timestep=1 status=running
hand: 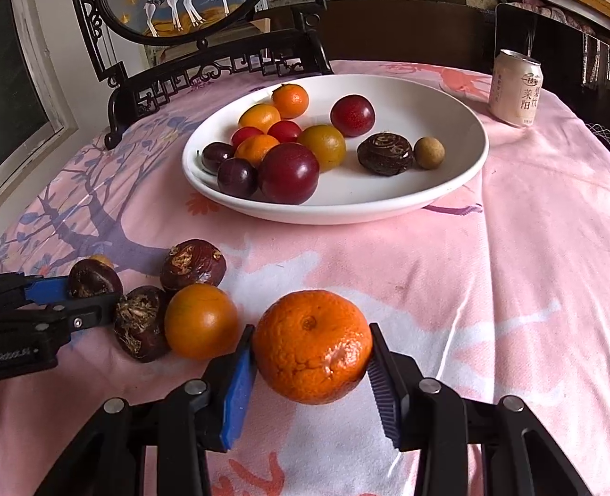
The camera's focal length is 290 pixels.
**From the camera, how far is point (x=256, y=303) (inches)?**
approx. 6.0 in

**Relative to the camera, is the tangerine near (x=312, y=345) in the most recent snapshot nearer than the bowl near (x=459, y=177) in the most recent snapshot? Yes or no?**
yes

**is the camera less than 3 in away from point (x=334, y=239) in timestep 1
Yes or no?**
no

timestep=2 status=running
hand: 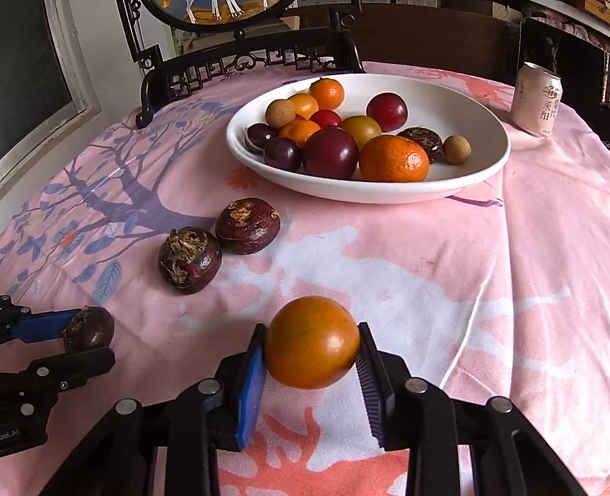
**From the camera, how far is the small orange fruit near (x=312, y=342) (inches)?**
approx. 3.8 in

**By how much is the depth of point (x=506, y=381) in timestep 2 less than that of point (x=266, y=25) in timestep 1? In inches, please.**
31.5 in

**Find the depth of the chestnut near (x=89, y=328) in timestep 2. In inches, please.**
approx. 5.0 in

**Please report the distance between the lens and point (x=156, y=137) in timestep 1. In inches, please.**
approx. 13.7 in

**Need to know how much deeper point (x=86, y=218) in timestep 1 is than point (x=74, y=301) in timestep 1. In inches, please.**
approx. 5.1 in

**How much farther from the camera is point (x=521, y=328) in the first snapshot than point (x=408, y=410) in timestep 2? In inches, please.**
1.9 in

